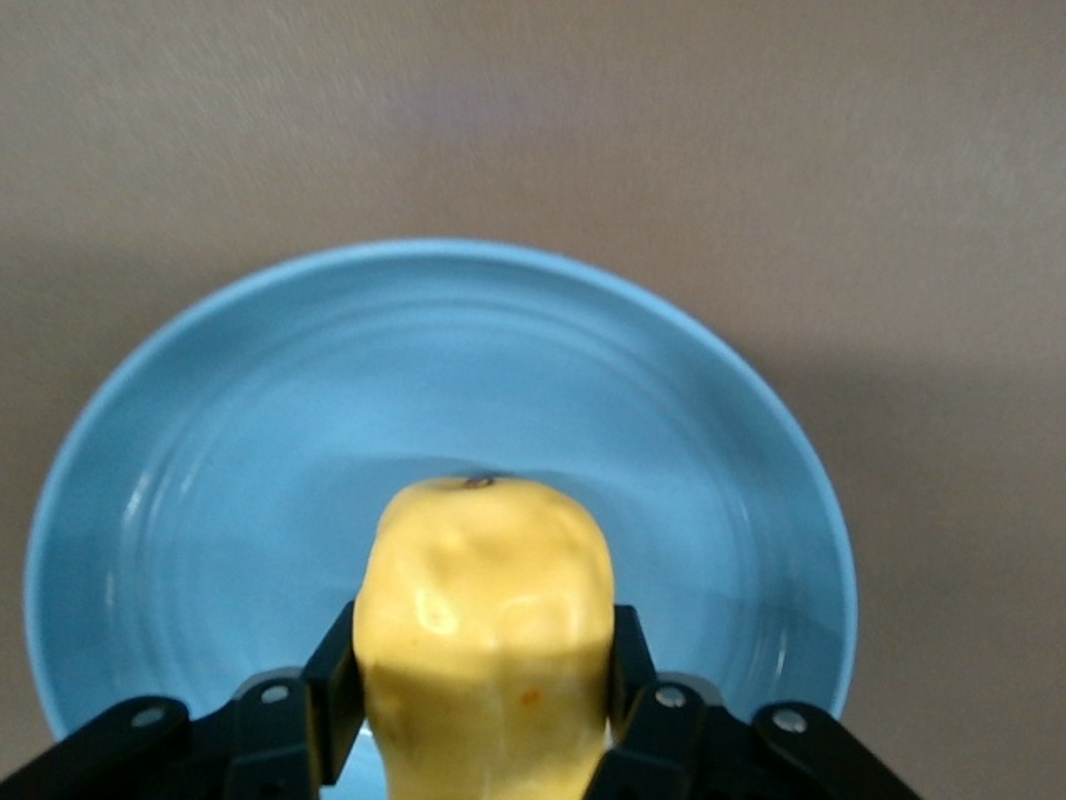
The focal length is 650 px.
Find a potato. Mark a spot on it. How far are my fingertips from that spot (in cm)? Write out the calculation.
Where the fingertips would meet: pixel (494, 637), depth ≈ 16.4 cm
Potato: pixel (483, 634), depth ≈ 13.1 cm
Ahead = object depth - fingertip depth = 13.1 - 16.4 = -3.3 cm
Right of the fingertips ≈ 0.0 cm
Down from the fingertips ≈ -1.3 cm
Straight-line distance = √(ahead² + right² + down²) = √((-3.3)² + 0.0² + (-1.3)²) = 3.5 cm
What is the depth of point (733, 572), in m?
0.171
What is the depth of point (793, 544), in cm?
16.4
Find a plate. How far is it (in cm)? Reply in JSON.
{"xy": [433, 367], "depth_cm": 16.0}
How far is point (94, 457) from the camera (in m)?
0.147
